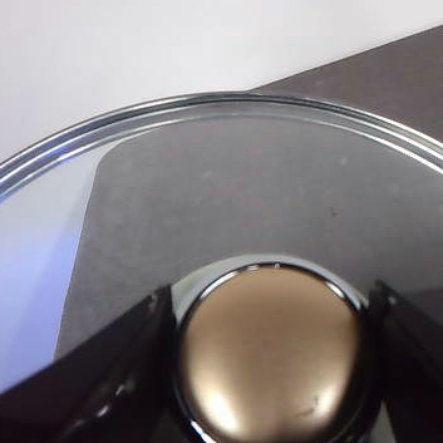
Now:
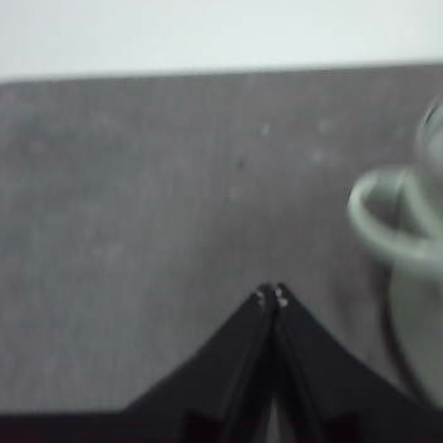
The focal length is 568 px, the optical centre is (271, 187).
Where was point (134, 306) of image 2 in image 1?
hidden
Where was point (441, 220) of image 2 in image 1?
out of view
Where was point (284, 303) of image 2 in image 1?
on the gripper
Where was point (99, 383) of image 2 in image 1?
out of view
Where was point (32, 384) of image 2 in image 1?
out of view
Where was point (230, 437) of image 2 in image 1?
on the gripper
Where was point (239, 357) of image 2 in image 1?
on the gripper
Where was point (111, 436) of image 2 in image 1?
on the gripper
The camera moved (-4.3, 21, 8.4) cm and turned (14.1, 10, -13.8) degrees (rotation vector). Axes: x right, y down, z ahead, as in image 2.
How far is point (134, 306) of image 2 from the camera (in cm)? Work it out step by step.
Same point in image 1: hidden, so can't triangulate
Depth ≈ 38.3 cm
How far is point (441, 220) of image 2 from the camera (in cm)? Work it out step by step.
Same point in image 1: out of view, so can't triangulate
Depth ≈ 25.0 cm
